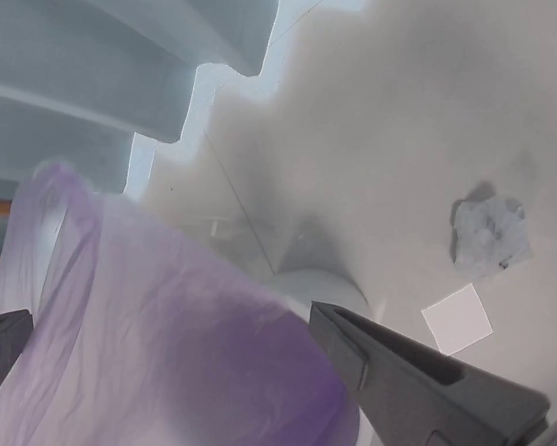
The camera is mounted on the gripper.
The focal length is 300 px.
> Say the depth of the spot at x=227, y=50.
390 mm
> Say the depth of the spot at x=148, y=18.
333 mm
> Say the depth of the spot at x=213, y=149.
565 mm
